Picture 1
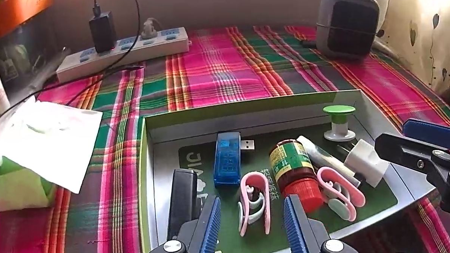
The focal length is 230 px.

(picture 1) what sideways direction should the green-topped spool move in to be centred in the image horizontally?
Left
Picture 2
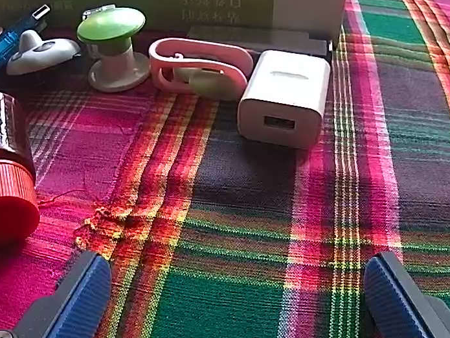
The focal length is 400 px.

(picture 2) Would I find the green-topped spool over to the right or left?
Left
